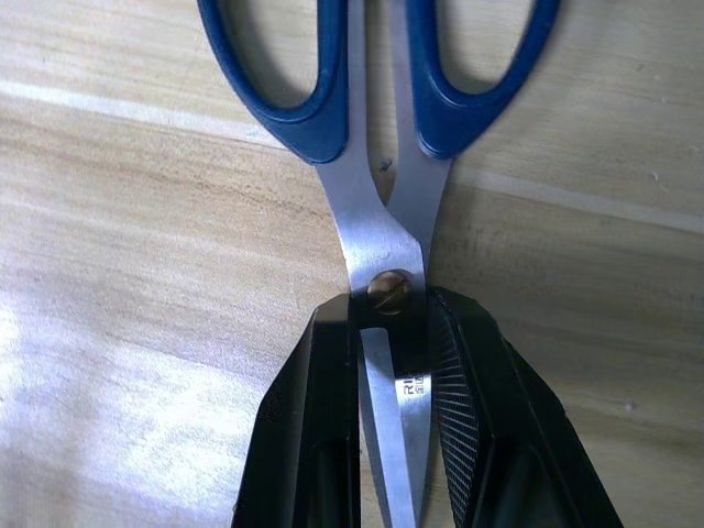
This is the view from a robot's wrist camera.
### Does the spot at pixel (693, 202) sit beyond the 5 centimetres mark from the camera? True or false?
True.

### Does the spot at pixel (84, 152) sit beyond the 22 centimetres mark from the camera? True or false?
False.

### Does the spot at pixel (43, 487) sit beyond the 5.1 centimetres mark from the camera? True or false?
True.

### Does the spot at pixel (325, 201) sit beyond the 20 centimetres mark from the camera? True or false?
False.

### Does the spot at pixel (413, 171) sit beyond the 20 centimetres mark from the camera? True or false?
False.

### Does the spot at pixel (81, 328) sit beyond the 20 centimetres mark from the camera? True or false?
False.

